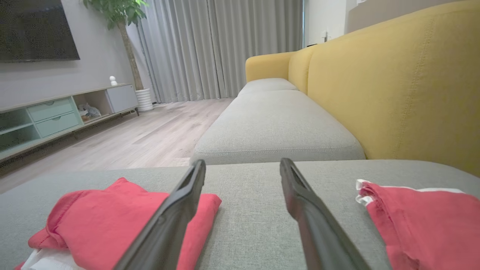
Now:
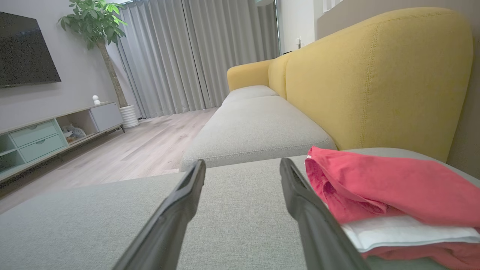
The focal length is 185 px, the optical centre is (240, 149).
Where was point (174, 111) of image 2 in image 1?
[188, 98]
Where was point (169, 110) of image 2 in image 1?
[184, 96]
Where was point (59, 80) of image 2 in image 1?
[78, 58]
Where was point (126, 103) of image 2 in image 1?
[142, 86]
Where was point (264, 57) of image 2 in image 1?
[286, 49]
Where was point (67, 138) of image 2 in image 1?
[83, 116]
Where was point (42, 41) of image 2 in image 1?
[63, 17]
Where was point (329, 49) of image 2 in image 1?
[367, 42]
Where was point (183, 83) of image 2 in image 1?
[200, 70]
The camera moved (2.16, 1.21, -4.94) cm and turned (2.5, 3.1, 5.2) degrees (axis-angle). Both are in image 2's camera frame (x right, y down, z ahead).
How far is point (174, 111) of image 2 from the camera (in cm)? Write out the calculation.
Same point in image 1: (188, 98)
Lens distortion: small
Corrected for the turn = (188, 98) rotated by (-2.5, -3.1, -5.2) degrees = (174, 111)
Shift in x = 174 - 174 = 0 px, too small to triangulate
Depth by eye ≈ 378.3 cm
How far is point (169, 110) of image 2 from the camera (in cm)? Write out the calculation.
Same point in image 1: (184, 96)
Lens distortion: small
Corrected for the turn = (184, 96) rotated by (-2.5, -3.1, -5.2) degrees = (169, 109)
Shift in y = 109 - 110 = -1 px, too small to triangulate
Depth by eye ≈ 376.9 cm
